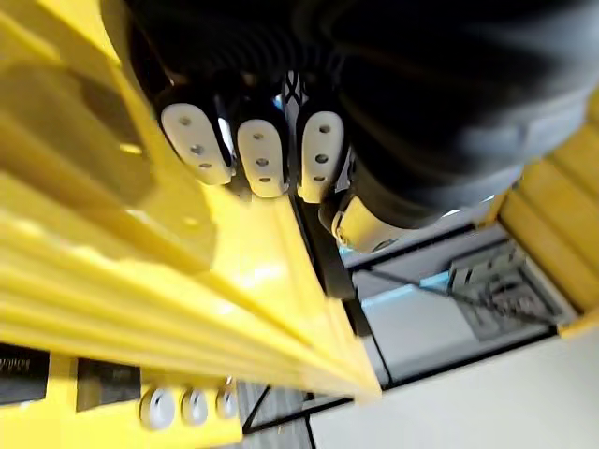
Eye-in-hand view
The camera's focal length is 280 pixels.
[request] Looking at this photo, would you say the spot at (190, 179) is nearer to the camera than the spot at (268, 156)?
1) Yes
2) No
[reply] 2)
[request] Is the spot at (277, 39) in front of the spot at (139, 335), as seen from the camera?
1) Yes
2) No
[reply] 1)
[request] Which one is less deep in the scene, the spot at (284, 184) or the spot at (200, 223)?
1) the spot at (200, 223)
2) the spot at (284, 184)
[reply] 2)
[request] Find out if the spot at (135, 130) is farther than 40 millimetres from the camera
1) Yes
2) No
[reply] 1)
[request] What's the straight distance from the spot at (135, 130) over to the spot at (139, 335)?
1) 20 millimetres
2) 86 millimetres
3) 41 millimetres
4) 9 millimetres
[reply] 2)
